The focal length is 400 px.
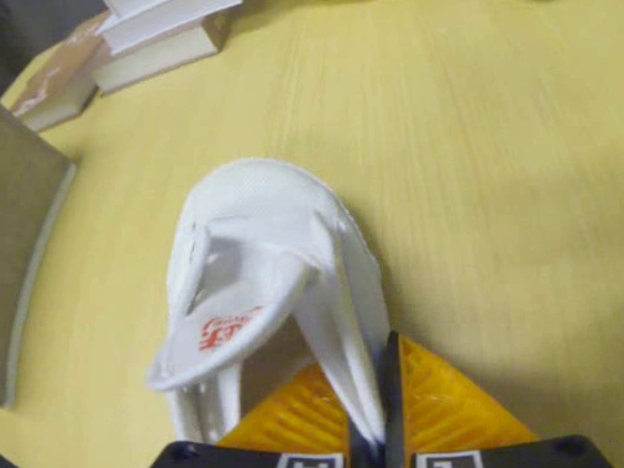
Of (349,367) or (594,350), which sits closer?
(349,367)

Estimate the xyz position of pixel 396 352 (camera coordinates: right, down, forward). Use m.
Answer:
(0.028, 0.049, 0.137)

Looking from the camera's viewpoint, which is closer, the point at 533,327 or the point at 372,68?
the point at 533,327

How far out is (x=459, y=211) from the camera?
7.58 inches

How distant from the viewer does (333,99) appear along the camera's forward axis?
26.8cm

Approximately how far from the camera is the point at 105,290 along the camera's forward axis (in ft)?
0.81

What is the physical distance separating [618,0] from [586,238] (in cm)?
29.4

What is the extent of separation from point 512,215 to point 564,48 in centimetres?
17.0

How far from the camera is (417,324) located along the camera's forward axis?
17.2cm

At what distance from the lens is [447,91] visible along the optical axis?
0.24 m

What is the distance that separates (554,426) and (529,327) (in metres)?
0.05

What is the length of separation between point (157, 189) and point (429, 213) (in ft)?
0.63

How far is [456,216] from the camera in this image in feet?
0.63

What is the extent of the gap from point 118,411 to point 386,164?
0.23m

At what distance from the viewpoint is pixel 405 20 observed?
0.965 ft

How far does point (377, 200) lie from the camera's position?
0.698 ft

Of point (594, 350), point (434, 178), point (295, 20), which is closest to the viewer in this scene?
point (594, 350)

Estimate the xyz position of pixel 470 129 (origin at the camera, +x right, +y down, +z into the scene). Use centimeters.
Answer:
(9.1, -7.0, 21.6)

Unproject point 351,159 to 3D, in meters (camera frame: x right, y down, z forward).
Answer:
(0.023, -0.050, 0.234)

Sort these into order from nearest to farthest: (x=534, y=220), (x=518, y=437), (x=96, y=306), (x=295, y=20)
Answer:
1. (x=518, y=437)
2. (x=534, y=220)
3. (x=96, y=306)
4. (x=295, y=20)

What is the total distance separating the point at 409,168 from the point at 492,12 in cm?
20.0

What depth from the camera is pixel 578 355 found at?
138 mm

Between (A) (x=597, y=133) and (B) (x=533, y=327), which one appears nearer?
(B) (x=533, y=327)
